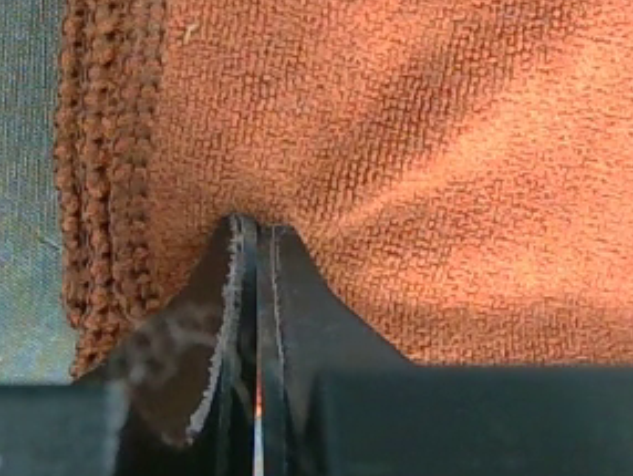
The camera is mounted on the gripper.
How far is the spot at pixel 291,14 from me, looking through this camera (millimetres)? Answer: about 133 millimetres
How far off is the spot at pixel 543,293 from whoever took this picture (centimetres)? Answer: about 16.4 centimetres
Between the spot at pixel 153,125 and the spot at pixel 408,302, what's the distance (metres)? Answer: about 0.056 metres
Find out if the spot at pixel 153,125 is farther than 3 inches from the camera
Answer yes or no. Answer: yes
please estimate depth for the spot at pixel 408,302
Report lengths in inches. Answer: about 6.3 inches
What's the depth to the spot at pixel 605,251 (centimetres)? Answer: about 16.2 centimetres
